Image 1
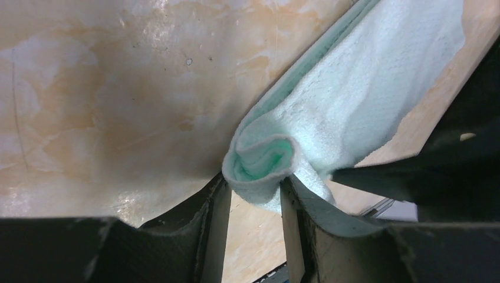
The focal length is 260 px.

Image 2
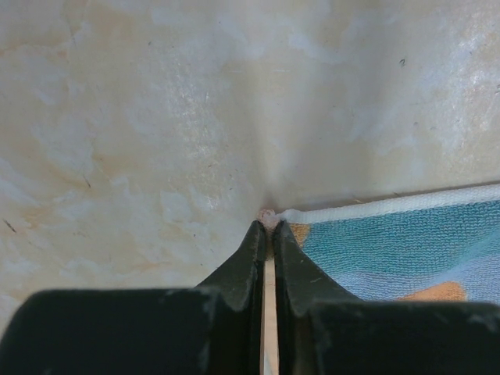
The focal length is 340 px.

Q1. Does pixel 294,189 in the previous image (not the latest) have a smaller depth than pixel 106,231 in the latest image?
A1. Yes.

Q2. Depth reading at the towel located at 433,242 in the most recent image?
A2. 0.140 meters.

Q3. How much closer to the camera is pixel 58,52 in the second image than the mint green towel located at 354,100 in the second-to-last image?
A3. 0.046 meters.

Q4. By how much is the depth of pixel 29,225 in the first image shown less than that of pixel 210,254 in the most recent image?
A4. 0.131 meters.

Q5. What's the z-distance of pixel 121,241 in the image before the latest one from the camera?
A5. 0.034 meters.

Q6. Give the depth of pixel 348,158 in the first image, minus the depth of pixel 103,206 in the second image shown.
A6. 0.044 meters.

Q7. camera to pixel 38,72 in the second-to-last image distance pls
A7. 0.070 meters.

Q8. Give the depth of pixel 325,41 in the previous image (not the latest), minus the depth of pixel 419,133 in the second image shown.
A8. 0.022 meters.

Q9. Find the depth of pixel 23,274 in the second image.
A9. 0.192 meters.

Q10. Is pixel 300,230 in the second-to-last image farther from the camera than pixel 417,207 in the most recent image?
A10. No.

